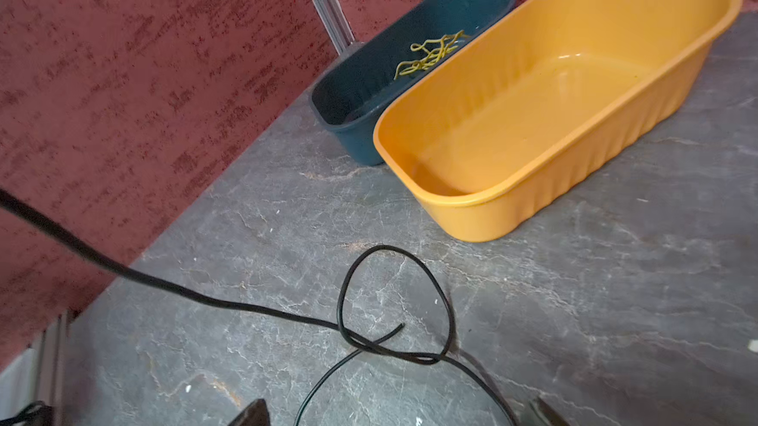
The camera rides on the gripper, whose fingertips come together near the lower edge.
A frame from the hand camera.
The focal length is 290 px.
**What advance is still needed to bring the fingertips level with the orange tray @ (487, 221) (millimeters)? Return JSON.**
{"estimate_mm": 131}

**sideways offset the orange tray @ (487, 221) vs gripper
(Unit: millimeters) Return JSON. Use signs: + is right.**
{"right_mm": 71}

